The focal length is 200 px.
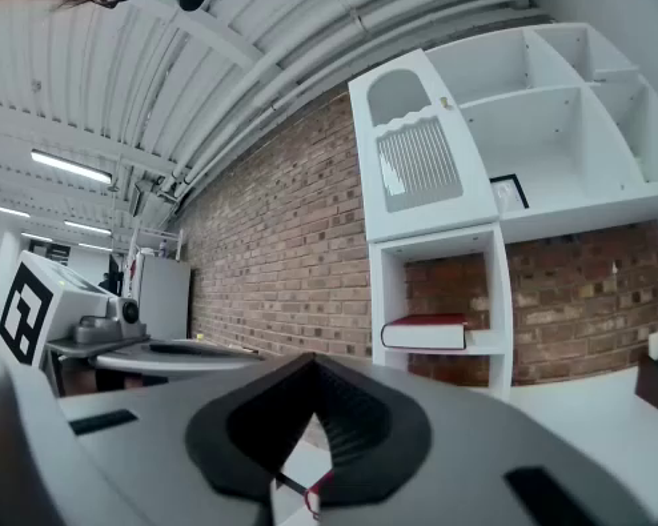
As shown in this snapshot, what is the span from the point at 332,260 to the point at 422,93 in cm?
71.9

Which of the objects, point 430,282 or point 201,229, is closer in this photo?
point 430,282

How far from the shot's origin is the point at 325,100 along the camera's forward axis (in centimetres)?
113.7

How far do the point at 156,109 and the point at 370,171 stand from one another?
7.679ft

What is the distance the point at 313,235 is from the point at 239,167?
1.248 metres

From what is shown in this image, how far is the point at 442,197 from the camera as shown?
0.396 meters

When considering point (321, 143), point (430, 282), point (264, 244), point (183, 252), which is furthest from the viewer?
point (183, 252)

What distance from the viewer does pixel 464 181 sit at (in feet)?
1.206

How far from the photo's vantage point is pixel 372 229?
48.2 cm

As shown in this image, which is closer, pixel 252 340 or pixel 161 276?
pixel 252 340

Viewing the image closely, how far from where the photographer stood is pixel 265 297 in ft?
3.810

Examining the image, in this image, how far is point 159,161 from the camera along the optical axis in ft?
6.204

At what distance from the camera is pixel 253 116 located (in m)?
1.342

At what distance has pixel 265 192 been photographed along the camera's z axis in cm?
132.5

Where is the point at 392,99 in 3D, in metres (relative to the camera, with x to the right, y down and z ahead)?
(0.197, -0.498, 0.498)

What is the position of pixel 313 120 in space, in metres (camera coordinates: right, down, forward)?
(-0.095, -0.947, 1.164)

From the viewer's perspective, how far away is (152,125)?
1.449 metres

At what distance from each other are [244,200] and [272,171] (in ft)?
1.152

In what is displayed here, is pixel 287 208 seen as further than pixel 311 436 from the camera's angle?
Yes

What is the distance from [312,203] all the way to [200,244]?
5.040ft

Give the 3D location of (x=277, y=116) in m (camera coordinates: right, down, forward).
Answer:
(-0.413, -1.207, 1.403)

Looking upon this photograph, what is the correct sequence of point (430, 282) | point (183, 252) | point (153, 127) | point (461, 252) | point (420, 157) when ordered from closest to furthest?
point (420, 157) < point (461, 252) < point (430, 282) < point (153, 127) < point (183, 252)

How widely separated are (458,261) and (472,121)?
1.424 feet
